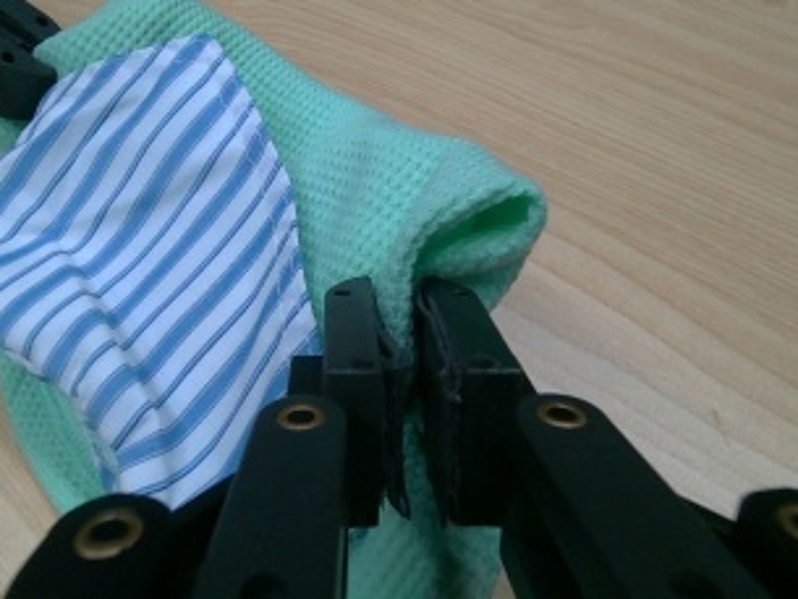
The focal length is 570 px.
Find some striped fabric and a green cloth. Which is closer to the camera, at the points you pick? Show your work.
Striped fabric: at (111, 255), depth ≈ 13.8 cm
Green cloth: at (419, 210), depth ≈ 10.1 cm
Depths: 10.1 < 13.8
Closer: green cloth
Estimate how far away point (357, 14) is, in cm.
25.8
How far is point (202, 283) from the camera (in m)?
0.127
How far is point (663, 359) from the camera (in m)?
0.162
